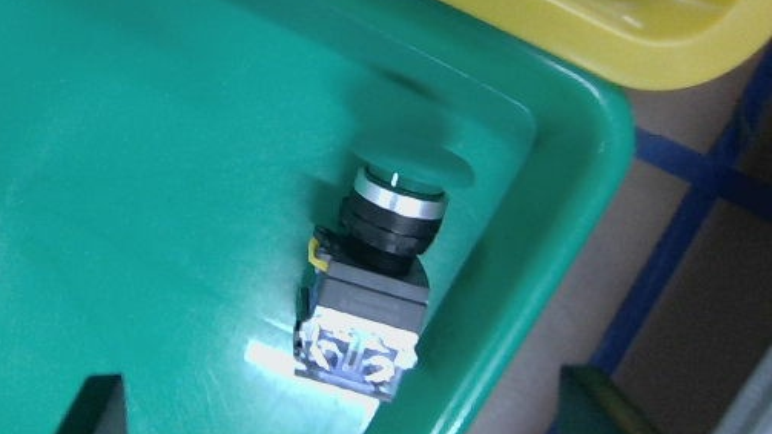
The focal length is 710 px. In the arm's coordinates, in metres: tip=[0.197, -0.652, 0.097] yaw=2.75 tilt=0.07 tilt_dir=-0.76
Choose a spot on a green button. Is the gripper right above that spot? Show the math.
Green button: pixel (382, 275)
Where the gripper would land: (336, 304)
Gap right in the picture ~ 0.015 m
Gap up in the picture ~ 0.008 m
Picture right, in the arm's axes = (cos(yaw), sin(yaw)) = (cos(2.75), sin(2.75)) = (-0.924, 0.382)
Picture up, in the arm's axes = (-sin(yaw), cos(yaw)) = (-0.382, -0.924)
Move = gap right * picture right + gap up * picture up = 0.015 * (-0.924, 0.382) + 0.008 * (-0.382, -0.924) = (-0.017, -0.002) m
Target = tip + move = (0.197, -0.652) + (-0.017, -0.002) = (0.180, -0.654) m
Length of the move = sqrt((-0.017)**2 + (-0.002)**2) = 0.017 m
Lined up (within 0.02 m)? 0.017 < 0.02, so yes
